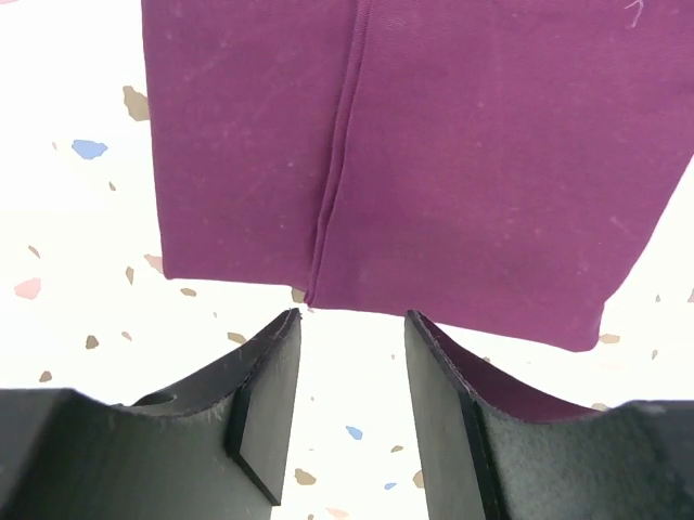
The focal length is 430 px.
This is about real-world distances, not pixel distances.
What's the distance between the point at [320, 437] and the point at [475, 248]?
173 mm
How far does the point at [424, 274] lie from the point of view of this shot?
230 mm
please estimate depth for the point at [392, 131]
190 mm
